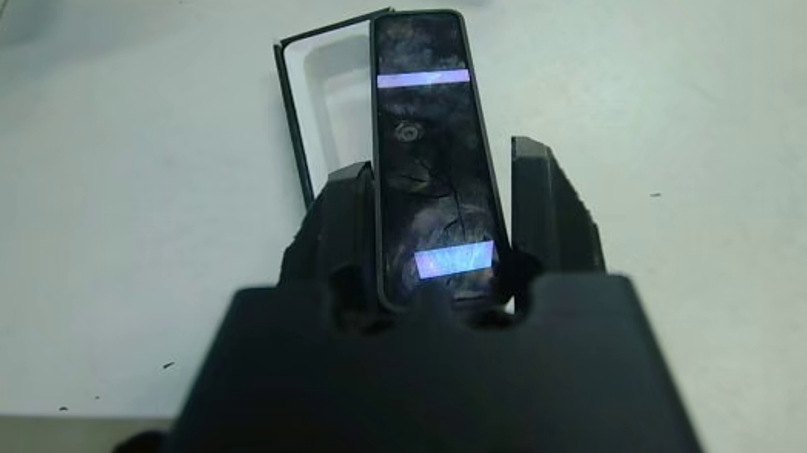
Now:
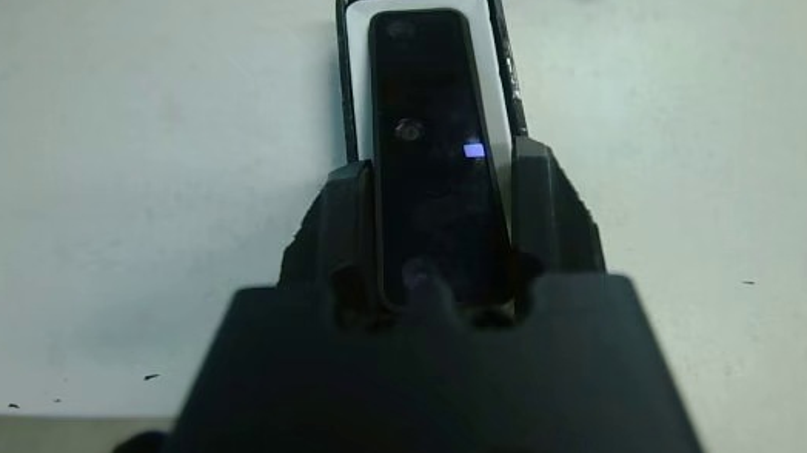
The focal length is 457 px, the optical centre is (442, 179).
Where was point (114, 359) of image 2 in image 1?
[138, 355]
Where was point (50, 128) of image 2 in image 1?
[76, 192]
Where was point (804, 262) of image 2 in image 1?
[701, 166]
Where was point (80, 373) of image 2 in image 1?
[112, 371]
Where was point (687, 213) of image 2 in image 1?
[588, 148]
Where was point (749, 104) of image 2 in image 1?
[626, 52]
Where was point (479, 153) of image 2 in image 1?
moved
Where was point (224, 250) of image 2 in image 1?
[214, 254]
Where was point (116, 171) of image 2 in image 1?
[128, 213]
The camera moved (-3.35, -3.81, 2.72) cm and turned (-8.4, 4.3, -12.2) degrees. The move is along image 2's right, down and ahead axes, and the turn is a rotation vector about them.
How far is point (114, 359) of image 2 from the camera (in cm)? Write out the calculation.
Same point in image 1: (138, 355)
Lens distortion: small
With the camera's turn undone = (138, 355) rotated by (8.4, -4.3, 12.2) degrees = (73, 218)
Shift in y = 218 − 359 = -141 px
Pixels from centre = 218 − 179 = 39 px
Depth = (focal length × move down − pixels from centre × move ahead) ÷ shift = (457 × (-3.81) − 39 × 2.72) ÷ (-141) = (-1741.17 − 106.08) ÷ (-141) = -1847.25 ÷ (-141) = 13.1 cm
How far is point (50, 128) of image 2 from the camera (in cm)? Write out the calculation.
Same point in image 1: (76, 192)
Lens distortion: small
With the camera's turn undone = (76, 192) rotated by (8.4, -4.3, 12.2) degrees = (21, 35)
Shift in y = 35 − 128 = -93 px
Pixels from centre = 35 − 179 = -144 px
Depth = (focal length × move down − pixels from centre × move ahead) ÷ shift = (457 × (-3.81) − (-144) × 2.72) ÷ (-93) = (-1741.17 − (-391.68)) ÷ (-93) = -1349.49 ÷ (-93) = 14.5 cm
